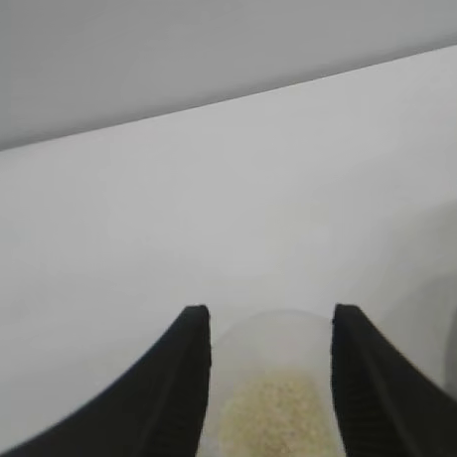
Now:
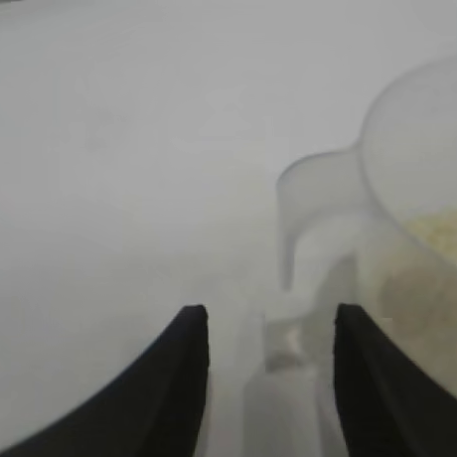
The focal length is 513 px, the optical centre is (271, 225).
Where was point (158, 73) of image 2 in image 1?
[59, 227]
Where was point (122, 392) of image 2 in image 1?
on the gripper
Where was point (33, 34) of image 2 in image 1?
out of view
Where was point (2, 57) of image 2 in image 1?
out of view
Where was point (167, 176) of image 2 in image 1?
[77, 332]
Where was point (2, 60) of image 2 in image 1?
out of view
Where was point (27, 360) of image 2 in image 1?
out of view
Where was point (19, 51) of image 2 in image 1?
out of view
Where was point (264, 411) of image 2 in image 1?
out of view
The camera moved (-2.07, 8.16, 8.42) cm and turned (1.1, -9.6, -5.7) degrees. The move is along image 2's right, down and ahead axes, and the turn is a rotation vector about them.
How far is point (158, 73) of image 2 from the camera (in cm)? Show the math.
Match in image 1: (59, 227)
Lens distortion: small
With the camera's turn undone = (59, 227) rotated by (-1.1, 9.6, 5.7) degrees = (154, 221)
Parallax in y = 221 - 73 = 148 px
Pixels from centre = 221 - 225 = -4 px
Depth = (focal length * move down - pixels from centre * move ahead) / parallax = (513 * 8.16 - (-4) * 8.42) / 148 = (4186.08 - (-33.68)) / 148 = 4219.76 / 148 = 28.5 cm
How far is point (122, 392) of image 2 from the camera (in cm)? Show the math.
Match in image 1: it moves with the camera, so can't triangulate
Estimated depth ~ 8.2 cm
